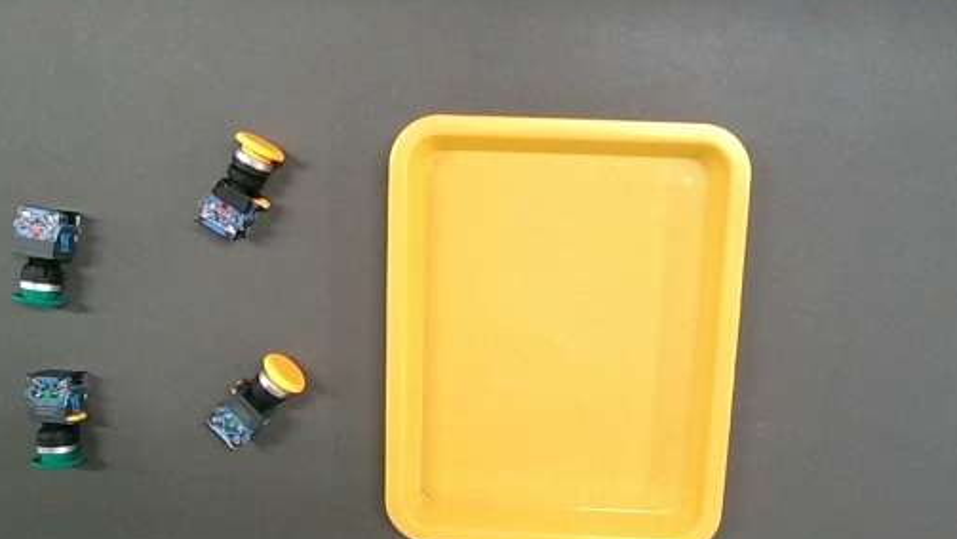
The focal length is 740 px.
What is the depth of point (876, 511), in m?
0.594
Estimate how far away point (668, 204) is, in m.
0.565
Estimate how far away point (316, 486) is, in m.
0.619
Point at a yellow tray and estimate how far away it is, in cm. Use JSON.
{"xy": [567, 336], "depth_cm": 58.4}
